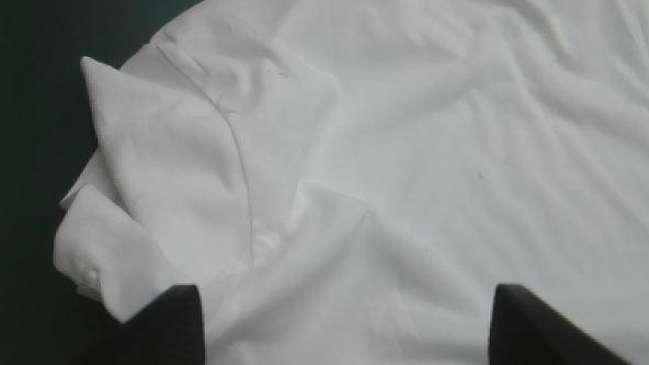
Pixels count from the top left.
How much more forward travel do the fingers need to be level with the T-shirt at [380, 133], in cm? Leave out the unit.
22.6
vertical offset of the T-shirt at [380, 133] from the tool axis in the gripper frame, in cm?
down: 2.0
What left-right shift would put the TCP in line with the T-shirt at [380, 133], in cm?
right: 2.2
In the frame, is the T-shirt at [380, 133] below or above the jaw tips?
above
